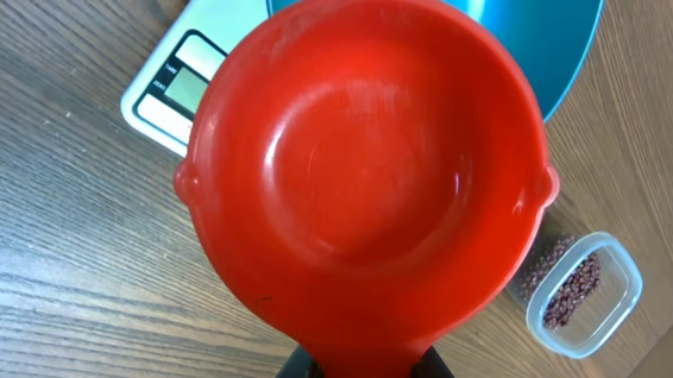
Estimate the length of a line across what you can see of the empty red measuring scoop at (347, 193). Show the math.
Real span ~ 7.3 cm
Endpoints: (253, 312), (481, 27)
Apparent span = sqrt((481 - 253)**2 + (312 - 27)**2) = 365 px
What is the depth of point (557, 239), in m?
0.380
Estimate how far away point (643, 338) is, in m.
0.690
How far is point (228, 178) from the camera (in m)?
0.082
